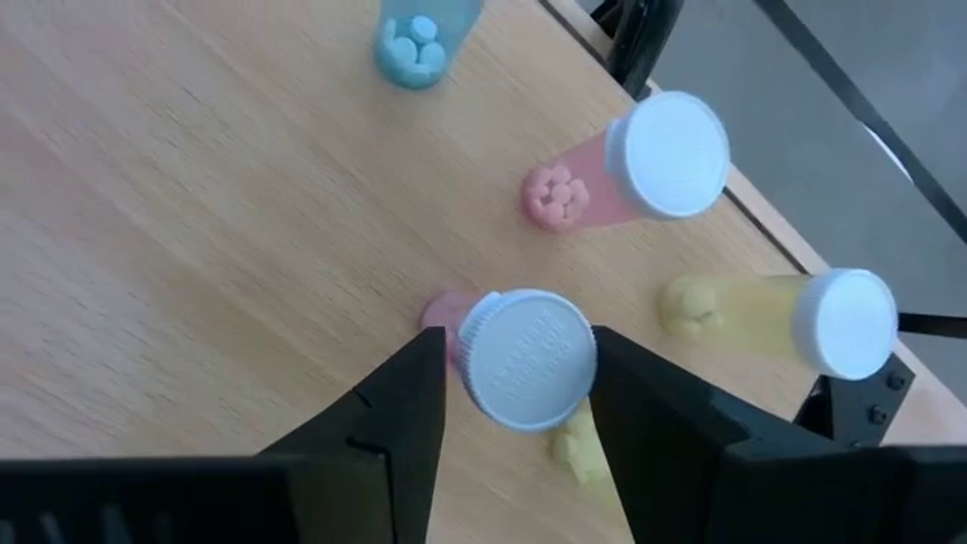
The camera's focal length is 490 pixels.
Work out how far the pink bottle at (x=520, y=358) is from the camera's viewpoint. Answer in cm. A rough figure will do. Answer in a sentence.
The camera sees the pink bottle at (x=520, y=358) at a depth of 9 centimetres.
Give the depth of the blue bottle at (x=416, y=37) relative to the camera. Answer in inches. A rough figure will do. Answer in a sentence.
The blue bottle at (x=416, y=37) has a depth from the camera of 5 inches.
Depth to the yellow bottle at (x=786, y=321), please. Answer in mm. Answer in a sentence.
Seen from the camera, the yellow bottle at (x=786, y=321) lies at a depth of 120 millimetres.
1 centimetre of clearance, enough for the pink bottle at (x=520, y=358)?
No
